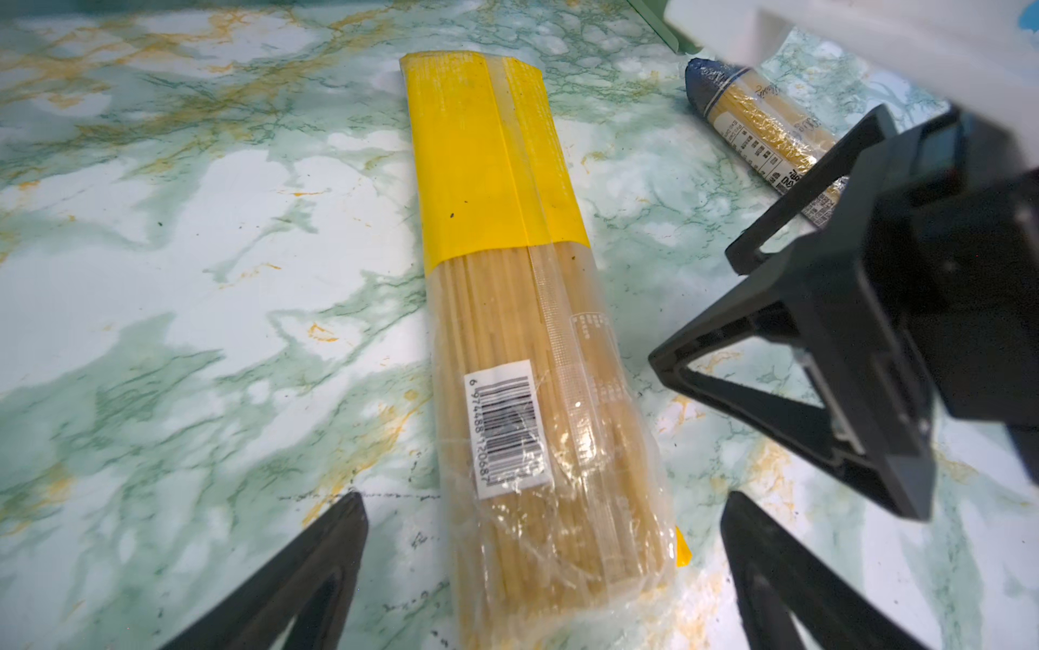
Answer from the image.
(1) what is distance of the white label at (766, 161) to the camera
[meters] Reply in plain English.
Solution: The distance from the camera to the white label at (766, 161) is 0.257 meters.
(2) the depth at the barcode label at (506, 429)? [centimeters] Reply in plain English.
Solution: The z-distance from the camera to the barcode label at (506, 429) is 12.4 centimeters.
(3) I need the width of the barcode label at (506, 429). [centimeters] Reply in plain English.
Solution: The barcode label at (506, 429) measures 2.4 centimeters across.
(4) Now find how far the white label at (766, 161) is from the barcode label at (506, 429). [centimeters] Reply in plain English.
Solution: From the barcode label at (506, 429) to the white label at (766, 161) it is 25.3 centimeters.
